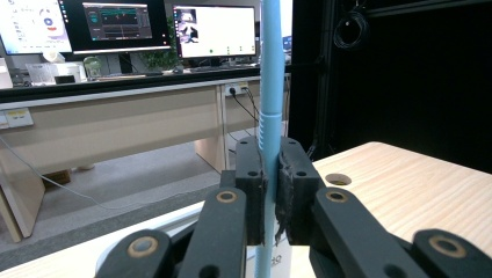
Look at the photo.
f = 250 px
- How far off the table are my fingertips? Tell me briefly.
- The tips are 21.2 centimetres up.
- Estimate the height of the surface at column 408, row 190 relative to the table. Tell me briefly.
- Its height is 0.0 centimetres.
